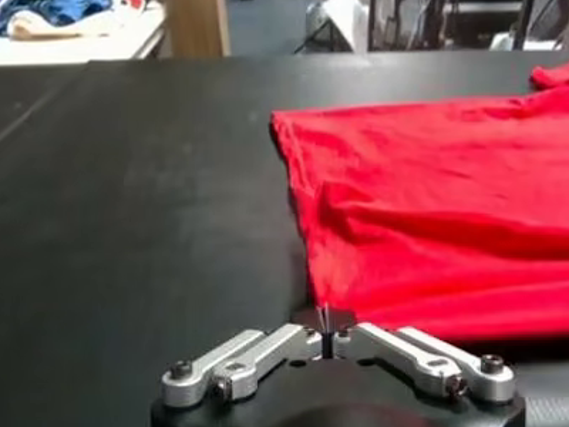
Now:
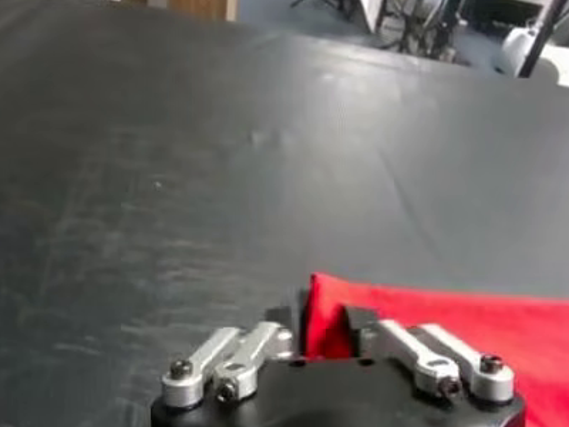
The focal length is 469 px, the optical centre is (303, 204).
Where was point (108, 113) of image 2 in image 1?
[147, 121]
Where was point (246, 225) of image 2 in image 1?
[251, 162]
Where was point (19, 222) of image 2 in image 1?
[105, 179]
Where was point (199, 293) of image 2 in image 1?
[224, 195]
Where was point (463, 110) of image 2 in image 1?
[411, 79]
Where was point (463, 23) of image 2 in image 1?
[449, 42]
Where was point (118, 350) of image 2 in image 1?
[179, 224]
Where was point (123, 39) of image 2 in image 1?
[147, 80]
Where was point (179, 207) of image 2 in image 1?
[205, 159]
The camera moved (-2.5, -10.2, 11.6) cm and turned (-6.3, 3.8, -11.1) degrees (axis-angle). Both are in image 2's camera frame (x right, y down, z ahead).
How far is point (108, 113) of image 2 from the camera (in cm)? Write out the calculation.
Match in image 1: (147, 121)
Lens distortion: small
With the camera's turn undone = (147, 121) rotated by (6.3, -3.8, 11.1) degrees = (132, 31)
Parallax in y = 31 - 113 = -82 px
Pixels from centre = 31 - 204 = -173 px
Depth = (focal length × move down - pixels from centre × move ahead) / parallax = (469 × (-10.2) - (-173) × 11.6) / (-82) = (-4783.8 - (-2006.8)) / (-82) = -2777 / (-82) = 33.9 cm
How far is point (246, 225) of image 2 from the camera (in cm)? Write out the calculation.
Match in image 1: (251, 162)
Lens distortion: small
With the camera's turn undone = (251, 162) rotated by (6.3, -3.8, 11.1) degrees = (233, 96)
Parallax in y = 96 - 225 = -129 px
Pixels from centre = 96 - 204 = -108 px
Depth = (focal length × move down - pixels from centre × move ahead) / parallax = (469 × (-10.2) - (-108) × 11.6) / (-129) = (-4783.8 - (-1252.8)) / (-129) = -3531 / (-129) = 27.4 cm
